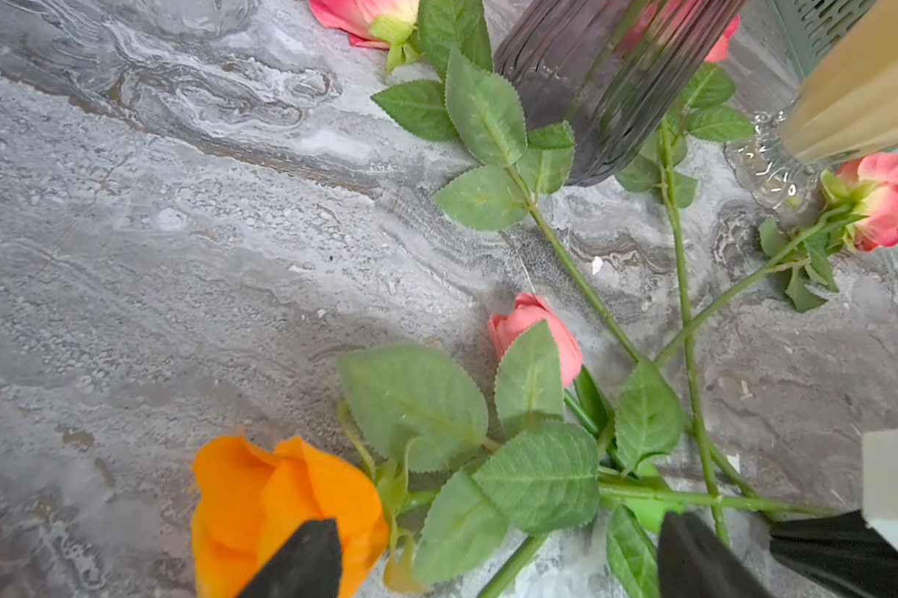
Q: Suppose someone at the camera is told the orange rose near (293, 485) is rightward of the pink rose near (533, 308). Were they told the truth?
A: no
Q: Looking from the bottom of the picture upward, is the orange rose near (293, 485) seen later than the pink rose near (533, 308)?
A: no
Q: With y growing downward, would a filter keeping objects whose y is greater than the y of the orange rose near (293, 485) keep the pink rose near (533, 308)?
A: no
Q: Would the pink rose near (533, 308) need a longer hook than the orange rose near (293, 485) to pull it in to the camera?
A: yes
Q: Would moving the pink rose near (533, 308) a bit to the left, as the camera sees it, bring it sideways closer to the orange rose near (293, 485)?
A: yes
